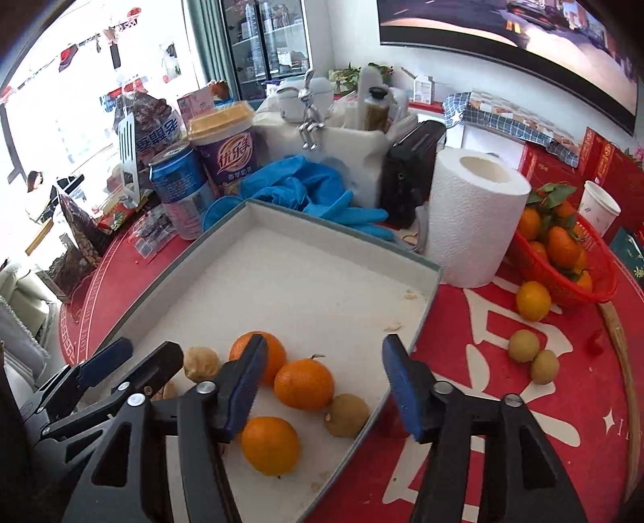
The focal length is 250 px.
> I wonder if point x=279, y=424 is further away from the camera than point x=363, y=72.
Nope.
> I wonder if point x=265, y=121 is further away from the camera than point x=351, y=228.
Yep.
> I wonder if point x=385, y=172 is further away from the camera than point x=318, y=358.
Yep.
